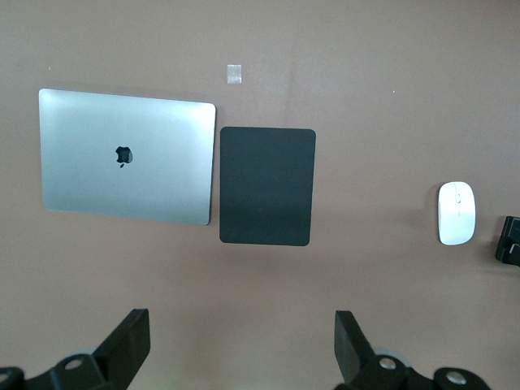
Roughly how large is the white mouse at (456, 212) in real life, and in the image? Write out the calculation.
True size ~ 10.8 cm
Endpoints: (456, 182), (456, 244)
Size in the image = 244 - 182 = 62 px
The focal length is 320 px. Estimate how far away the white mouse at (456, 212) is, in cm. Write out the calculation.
Distance = focal length * true size / size in the image = 320 * 10.8 / 62 = 55.7 cm
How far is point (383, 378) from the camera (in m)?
0.096
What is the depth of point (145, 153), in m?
0.539
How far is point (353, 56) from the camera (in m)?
0.508
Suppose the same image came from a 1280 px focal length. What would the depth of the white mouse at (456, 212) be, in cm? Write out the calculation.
Distance = focal length * true size / size in the image = 1280 * 10.8 / 62 = 223.0 cm
